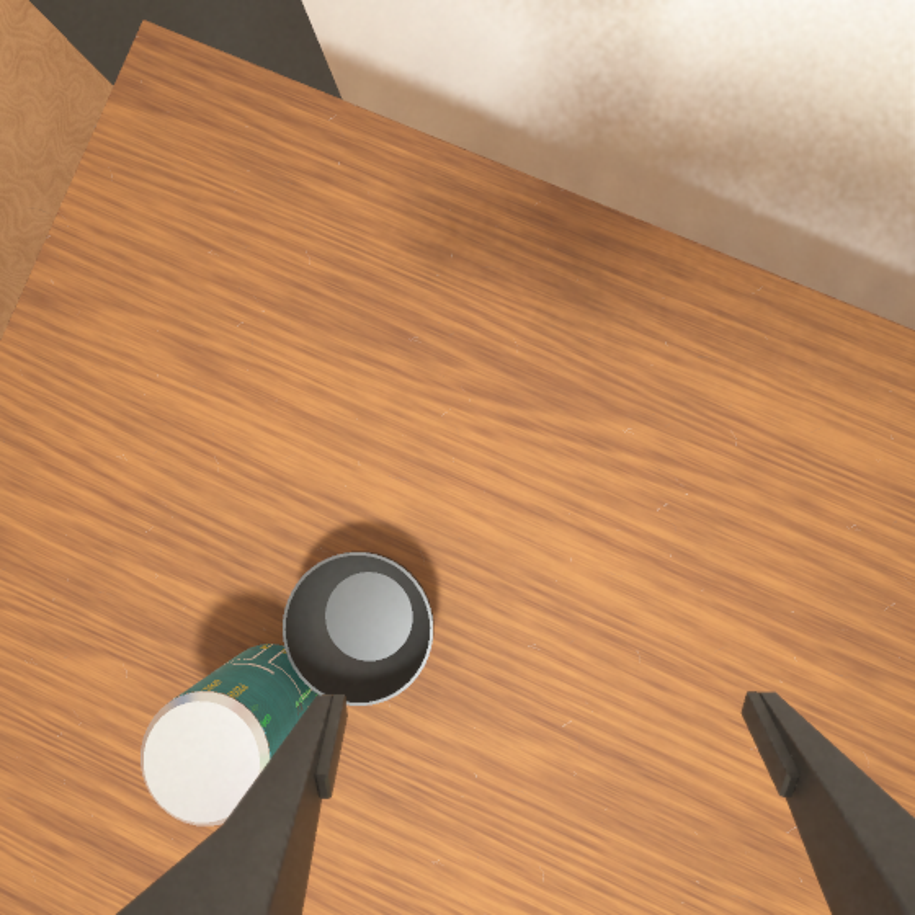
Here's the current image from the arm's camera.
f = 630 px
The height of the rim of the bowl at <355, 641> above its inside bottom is 0.037 m.
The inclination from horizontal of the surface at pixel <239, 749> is 0 deg.
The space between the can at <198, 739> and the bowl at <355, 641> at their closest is 0.005 m.
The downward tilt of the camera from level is 86 deg.
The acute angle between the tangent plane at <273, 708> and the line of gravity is 0 deg.
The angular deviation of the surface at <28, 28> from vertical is 0 deg.
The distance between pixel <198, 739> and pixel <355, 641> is 0.125 m.
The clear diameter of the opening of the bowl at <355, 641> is 0.096 m.
